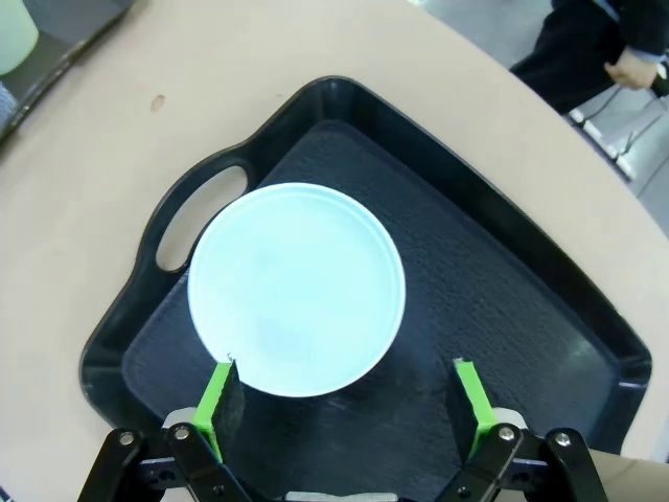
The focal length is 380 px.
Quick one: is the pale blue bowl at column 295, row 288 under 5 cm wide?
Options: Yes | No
No
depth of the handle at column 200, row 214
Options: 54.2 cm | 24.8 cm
24.8 cm
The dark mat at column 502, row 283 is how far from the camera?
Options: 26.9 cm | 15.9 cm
26.9 cm
